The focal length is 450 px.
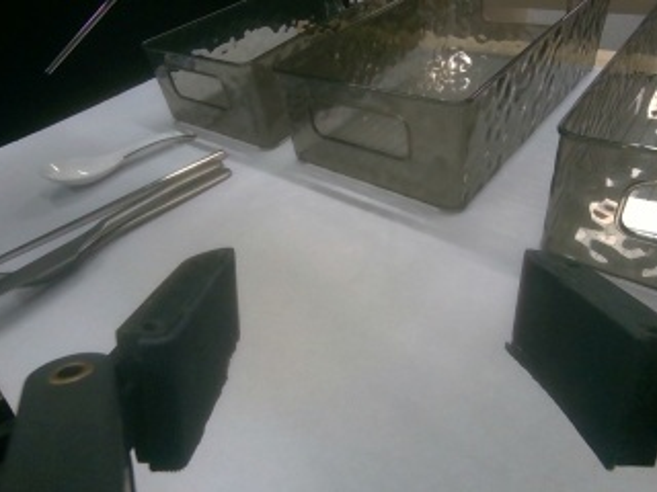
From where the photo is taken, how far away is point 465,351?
0.701 ft

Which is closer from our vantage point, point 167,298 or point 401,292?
point 167,298

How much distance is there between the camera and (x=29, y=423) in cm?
5.4

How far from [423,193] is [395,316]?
0.315ft

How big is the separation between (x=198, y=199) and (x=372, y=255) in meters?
0.154

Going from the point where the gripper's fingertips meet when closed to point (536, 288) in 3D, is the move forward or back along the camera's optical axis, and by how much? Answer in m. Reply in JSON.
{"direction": "back", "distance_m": 0.019}

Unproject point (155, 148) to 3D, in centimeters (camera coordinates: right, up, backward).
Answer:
(-16.4, 9.2, -42.5)

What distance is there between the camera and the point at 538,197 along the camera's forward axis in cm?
28.7

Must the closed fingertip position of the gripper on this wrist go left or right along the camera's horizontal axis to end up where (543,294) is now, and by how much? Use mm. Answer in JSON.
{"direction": "right", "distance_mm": 34}

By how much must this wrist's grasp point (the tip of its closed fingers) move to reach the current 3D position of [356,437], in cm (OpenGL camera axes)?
(0.1, -7.6, -7.9)

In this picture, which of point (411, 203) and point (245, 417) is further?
point (411, 203)

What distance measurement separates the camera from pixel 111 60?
74.2 centimetres

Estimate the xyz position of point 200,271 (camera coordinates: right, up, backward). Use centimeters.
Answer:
(-2.4, -0.5, -8.6)

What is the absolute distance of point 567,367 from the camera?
8.4 centimetres

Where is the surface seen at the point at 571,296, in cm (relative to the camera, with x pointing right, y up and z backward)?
(4.6, -0.9, -8.3)

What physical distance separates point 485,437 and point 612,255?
11.4cm

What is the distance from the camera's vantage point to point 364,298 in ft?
0.814

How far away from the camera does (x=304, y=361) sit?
0.733 feet

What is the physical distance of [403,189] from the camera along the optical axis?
0.302 metres

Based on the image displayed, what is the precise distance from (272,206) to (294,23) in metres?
0.314

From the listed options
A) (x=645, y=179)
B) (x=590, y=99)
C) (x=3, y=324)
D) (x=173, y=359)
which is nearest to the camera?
(x=173, y=359)

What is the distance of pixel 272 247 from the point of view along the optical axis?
293 millimetres

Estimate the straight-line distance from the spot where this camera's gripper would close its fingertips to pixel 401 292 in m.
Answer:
0.140

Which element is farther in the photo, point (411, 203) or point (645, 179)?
point (411, 203)

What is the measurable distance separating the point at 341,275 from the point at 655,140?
0.817ft

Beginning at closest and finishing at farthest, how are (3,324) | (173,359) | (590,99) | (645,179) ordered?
(173,359)
(645,179)
(590,99)
(3,324)

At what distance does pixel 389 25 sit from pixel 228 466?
39.1 cm
